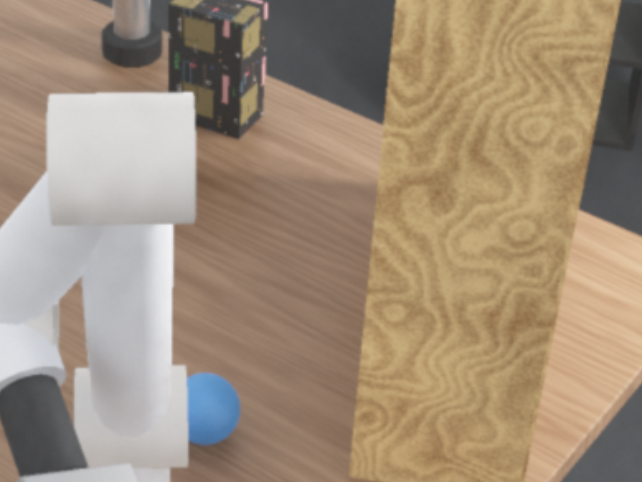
- Let me check the distance from point x=190, y=446 to the box at x=218, y=56. Use m.
= 0.54
- Compared with the box at x=218, y=56, is point x=5, y=269 farther from the camera?
= Nope.
- Straight-line distance, point x=184, y=288 to point x=387, y=396 (m)?
= 0.35
